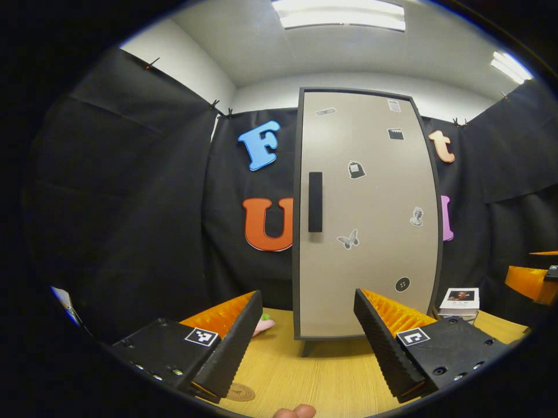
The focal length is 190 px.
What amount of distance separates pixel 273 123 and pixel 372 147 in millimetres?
834

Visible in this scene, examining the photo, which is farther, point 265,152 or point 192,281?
point 265,152

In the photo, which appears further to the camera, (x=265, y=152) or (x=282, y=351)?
(x=265, y=152)

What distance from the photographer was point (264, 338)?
517 millimetres

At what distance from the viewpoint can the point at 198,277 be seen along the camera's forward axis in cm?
84.4

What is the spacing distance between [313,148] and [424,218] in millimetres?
334

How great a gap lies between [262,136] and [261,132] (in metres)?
0.029

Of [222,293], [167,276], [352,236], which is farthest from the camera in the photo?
[222,293]

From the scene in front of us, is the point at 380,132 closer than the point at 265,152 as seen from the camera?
Yes

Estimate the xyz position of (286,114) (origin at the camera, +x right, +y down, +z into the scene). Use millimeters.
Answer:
(24, -702, 1073)

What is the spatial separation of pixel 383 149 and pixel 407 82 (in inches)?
74.90

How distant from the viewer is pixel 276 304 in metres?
0.817

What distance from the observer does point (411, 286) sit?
1.051 feet

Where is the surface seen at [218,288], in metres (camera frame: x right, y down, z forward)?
(-0.354, 0.489, 0.907)

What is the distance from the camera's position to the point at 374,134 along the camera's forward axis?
400mm

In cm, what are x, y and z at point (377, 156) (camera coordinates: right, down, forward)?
(23.3, -14.8, 38.9)

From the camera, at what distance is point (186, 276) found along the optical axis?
31.23 inches

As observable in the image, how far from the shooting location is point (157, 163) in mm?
723

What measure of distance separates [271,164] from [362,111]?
628 millimetres

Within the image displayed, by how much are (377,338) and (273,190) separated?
892 millimetres

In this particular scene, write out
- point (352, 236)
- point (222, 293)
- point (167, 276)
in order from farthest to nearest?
point (222, 293) → point (167, 276) → point (352, 236)

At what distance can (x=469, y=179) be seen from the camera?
2.189ft

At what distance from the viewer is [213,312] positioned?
10.4 cm
